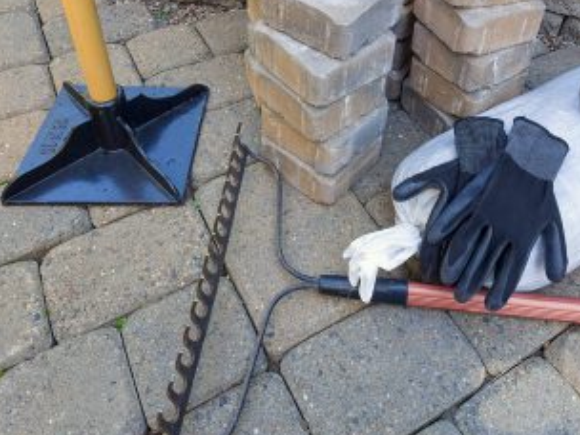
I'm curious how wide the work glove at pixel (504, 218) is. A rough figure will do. 14 centimetres
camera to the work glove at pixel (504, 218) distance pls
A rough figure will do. 79 centimetres
